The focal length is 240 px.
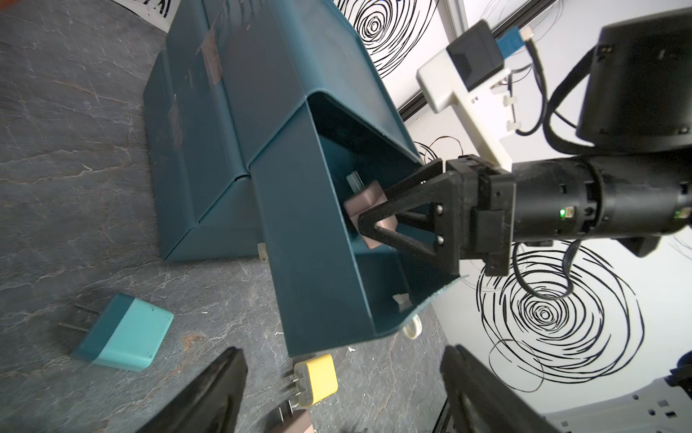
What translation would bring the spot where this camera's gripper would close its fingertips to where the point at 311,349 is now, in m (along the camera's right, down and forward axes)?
(-0.016, 0.009, 0.023)

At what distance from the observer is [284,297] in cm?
13.2

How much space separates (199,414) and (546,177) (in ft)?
0.70

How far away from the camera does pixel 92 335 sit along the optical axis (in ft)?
0.54

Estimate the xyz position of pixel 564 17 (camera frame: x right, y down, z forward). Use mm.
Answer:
(565, -482, 619)

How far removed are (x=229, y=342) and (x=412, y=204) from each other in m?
0.23

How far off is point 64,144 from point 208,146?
152 mm

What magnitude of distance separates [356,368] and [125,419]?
0.903ft

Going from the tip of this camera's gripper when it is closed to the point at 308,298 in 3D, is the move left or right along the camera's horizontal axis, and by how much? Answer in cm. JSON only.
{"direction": "left", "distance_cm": 1.8}

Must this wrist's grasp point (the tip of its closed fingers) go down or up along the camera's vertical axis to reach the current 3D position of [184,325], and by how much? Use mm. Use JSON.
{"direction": "down", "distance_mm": 43}

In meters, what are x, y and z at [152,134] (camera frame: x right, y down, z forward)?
(-0.209, -0.087, 0.265)

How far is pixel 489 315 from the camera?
67.3cm

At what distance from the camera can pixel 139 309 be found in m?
0.19

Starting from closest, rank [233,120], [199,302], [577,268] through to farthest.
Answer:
[233,120] → [199,302] → [577,268]

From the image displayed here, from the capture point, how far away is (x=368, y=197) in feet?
0.70

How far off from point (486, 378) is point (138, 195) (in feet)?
1.03

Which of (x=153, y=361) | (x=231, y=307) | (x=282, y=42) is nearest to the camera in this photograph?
(x=282, y=42)

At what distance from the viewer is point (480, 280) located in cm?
69.1

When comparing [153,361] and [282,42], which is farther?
[153,361]

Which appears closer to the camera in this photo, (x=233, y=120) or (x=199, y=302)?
(x=233, y=120)

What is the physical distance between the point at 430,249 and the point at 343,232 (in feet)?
0.32

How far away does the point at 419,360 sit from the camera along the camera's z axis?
0.52 metres

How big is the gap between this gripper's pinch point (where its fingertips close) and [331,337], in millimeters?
17

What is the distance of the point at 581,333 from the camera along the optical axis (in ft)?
1.88

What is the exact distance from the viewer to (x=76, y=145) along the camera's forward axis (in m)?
0.23

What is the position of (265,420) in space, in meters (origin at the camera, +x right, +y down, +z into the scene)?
(-0.079, 0.191, 0.245)

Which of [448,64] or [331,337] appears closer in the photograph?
[331,337]
